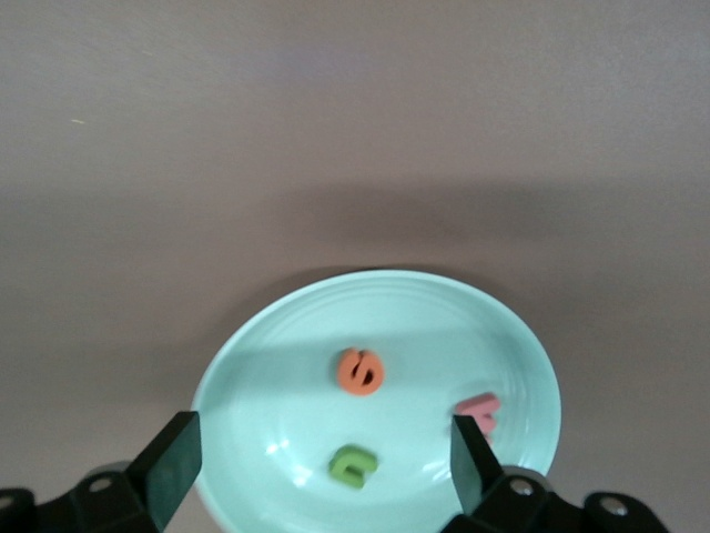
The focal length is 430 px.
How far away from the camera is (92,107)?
0.19 metres

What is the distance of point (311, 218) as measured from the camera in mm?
216

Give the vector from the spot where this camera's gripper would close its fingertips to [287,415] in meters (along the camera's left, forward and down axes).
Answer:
(0.029, 0.079, 0.024)

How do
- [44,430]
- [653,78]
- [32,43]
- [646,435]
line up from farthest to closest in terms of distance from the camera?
[646,435] > [44,430] > [653,78] > [32,43]

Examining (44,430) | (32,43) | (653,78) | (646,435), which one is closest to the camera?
(32,43)

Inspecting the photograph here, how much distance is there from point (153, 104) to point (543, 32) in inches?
7.25

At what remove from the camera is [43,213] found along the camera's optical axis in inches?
8.15

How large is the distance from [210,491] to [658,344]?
27.1 centimetres

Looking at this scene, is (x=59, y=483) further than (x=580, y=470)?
No

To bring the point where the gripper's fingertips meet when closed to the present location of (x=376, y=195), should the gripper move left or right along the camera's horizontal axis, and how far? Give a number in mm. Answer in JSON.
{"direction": "right", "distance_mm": 20}

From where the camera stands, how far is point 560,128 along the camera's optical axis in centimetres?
21.3

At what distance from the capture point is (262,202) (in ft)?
0.70

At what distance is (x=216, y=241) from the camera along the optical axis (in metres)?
0.22

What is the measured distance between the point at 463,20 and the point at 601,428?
0.823ft

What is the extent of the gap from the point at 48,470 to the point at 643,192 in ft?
1.22

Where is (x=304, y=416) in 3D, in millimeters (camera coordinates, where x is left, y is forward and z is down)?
(30, 244, 85)

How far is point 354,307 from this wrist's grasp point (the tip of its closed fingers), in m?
0.07

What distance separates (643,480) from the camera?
0.934ft

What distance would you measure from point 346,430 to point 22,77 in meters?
0.24

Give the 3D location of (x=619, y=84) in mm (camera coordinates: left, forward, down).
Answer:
(-129, 209, -90)

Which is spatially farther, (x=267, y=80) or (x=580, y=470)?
(x=580, y=470)

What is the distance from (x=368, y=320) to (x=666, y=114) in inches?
7.22

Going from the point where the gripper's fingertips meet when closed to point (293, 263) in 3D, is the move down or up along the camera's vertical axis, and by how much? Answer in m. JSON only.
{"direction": "up", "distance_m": 0.062}

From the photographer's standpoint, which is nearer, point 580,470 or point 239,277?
point 239,277

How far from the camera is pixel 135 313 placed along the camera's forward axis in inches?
8.86

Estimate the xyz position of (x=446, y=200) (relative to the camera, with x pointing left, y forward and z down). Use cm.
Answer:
(-4.5, 21.9, -3.5)

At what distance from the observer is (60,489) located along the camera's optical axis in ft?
0.83
